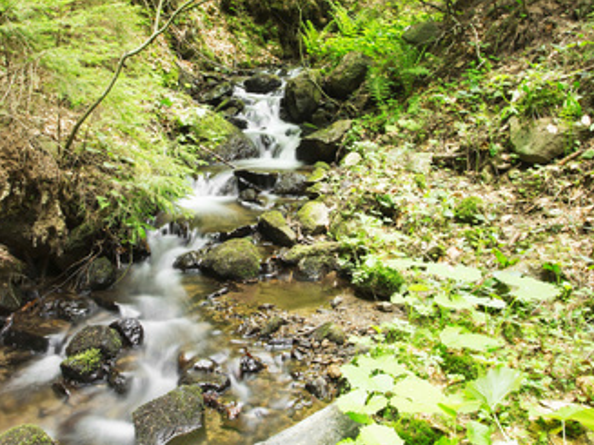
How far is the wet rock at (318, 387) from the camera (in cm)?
383.6
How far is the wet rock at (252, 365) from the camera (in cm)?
422.7
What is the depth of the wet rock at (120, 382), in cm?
414.1
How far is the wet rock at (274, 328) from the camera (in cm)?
474.8
